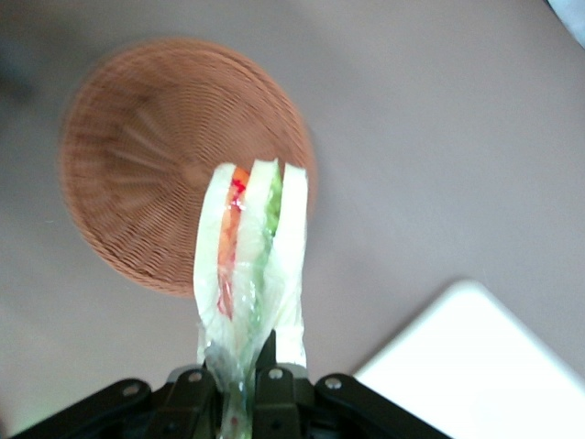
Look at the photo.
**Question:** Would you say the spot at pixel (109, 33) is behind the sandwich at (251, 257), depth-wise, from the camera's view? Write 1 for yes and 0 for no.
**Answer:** 1

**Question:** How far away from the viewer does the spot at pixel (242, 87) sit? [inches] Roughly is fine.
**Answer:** 16 in

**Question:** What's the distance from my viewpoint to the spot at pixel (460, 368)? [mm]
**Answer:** 511 mm

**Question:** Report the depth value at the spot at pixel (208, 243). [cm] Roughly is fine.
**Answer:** 16 cm

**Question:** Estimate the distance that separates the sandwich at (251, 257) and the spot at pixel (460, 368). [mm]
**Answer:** 487 mm

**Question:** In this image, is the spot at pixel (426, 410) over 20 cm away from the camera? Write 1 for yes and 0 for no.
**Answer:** 1

